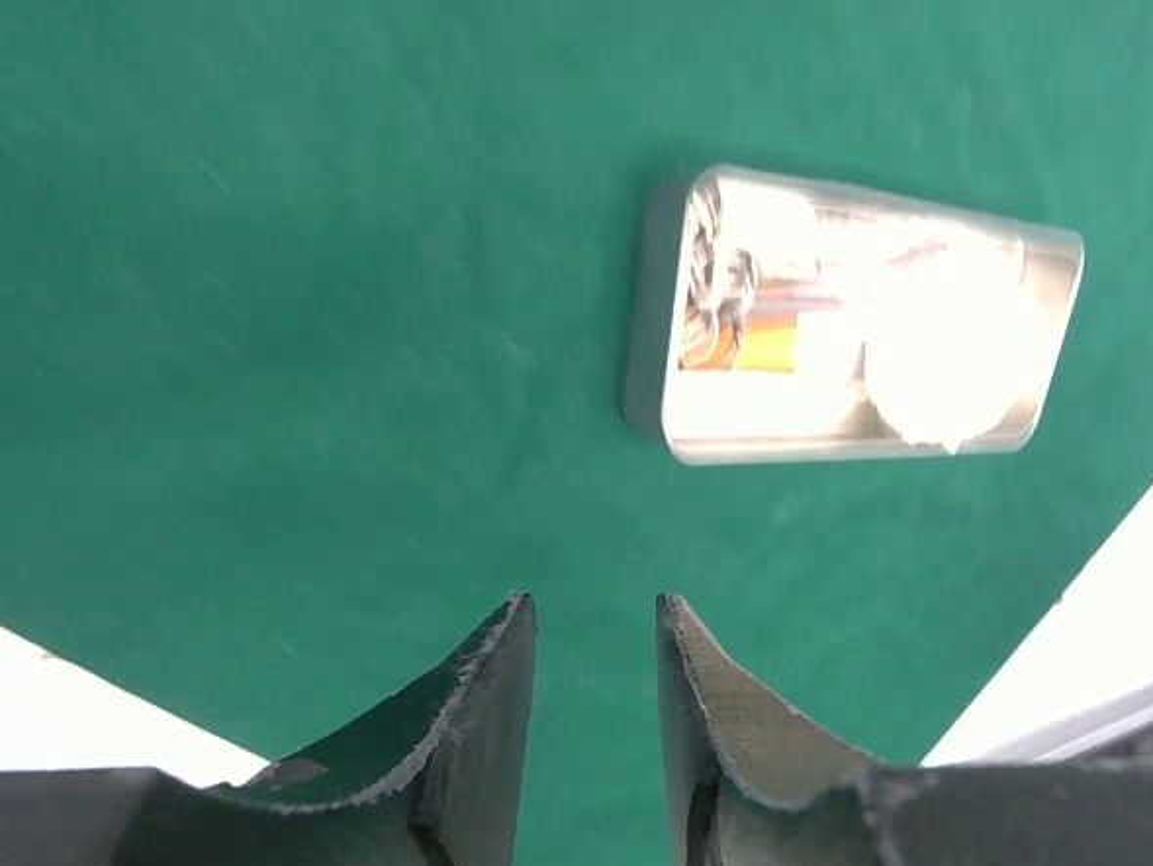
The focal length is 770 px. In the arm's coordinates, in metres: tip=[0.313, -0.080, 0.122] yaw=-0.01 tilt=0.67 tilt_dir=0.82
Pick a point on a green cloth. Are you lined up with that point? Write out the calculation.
Green cloth: at (320, 240)
Where the gripper would land if lowered straight down: (444, 445)
Gap right in the picture ≈ -0.030 m
Gap up in the picture ≈ 0.062 m
Picture right, in the arm's axes = (cos(yaw), sin(yaw)) = (cos(-0.01), sin(-0.01)) = (1.000, -0.010)
Picture up, in the arm's axes = (-sin(yaw), cos(yaw)) = (0.010, 1.000)
Move = gap right · picture right + gap up · picture up = -0.030 · (1.000, -0.010) + 0.062 · (0.010, 1.000) = (-0.029, 0.062) m
Goal = tip + move = (0.313, -0.080) + (-0.029, 0.062) = (0.284, -0.018) m
Distance to move = √((-0.029)² + 0.062²) = 0.068 m
Lined up (within 0.02 m)? 0.068 ≥ 0.02, so no
